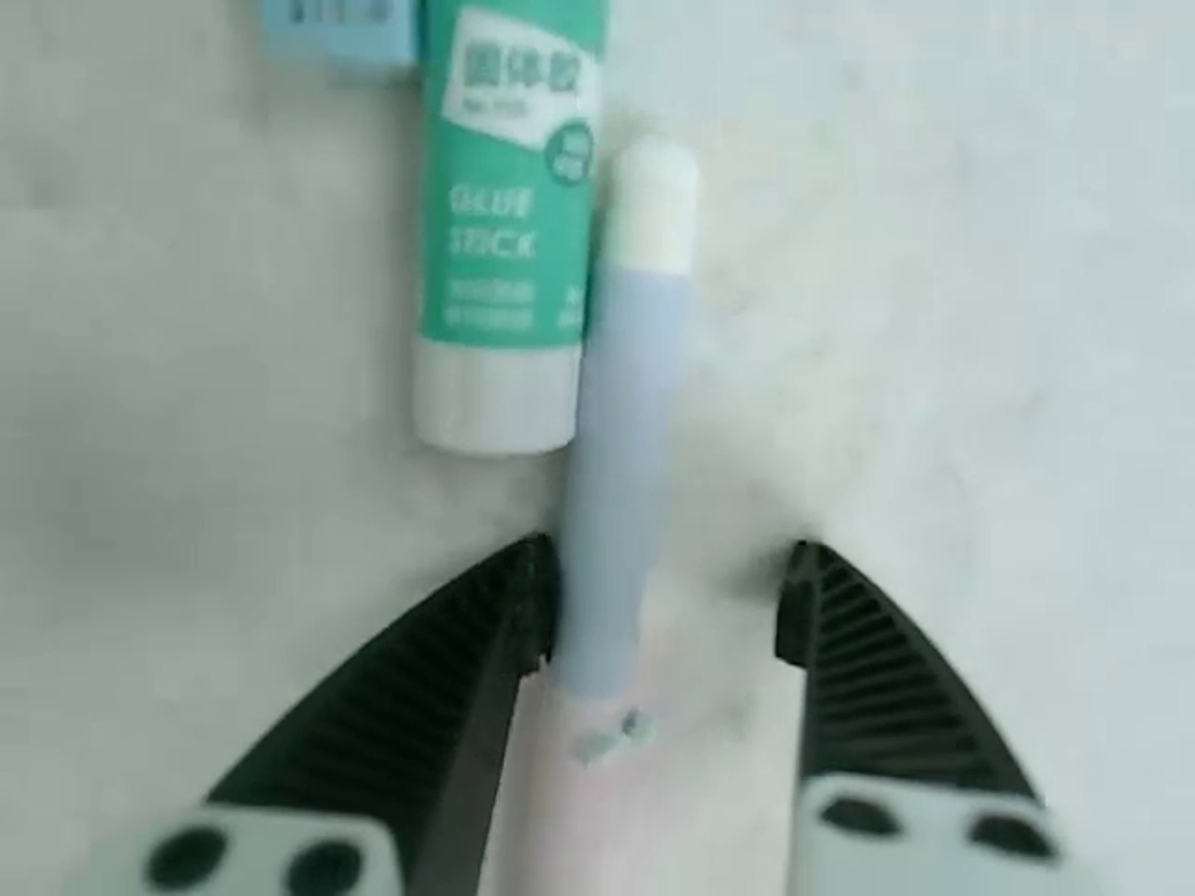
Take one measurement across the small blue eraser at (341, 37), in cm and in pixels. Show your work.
Real span ≈ 1.8 cm
Edges: (266, 37), (419, 37)
Span in the image = 419 - 266 = 153 px
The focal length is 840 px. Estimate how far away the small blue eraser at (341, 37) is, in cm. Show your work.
Depth = focal length × real span / span in the image = 840 × 1.8 / 153 = 9.9 cm
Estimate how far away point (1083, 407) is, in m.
0.118
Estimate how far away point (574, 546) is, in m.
0.121
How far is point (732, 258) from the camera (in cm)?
11.3
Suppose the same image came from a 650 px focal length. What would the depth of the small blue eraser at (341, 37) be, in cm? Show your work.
Depth = focal length × real span / span in the image = 650 × 1.8 / 153 = 7.6 cm
